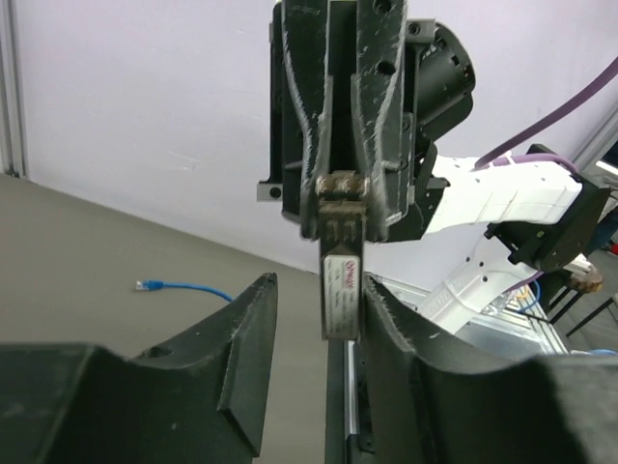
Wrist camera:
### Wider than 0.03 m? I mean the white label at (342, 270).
no

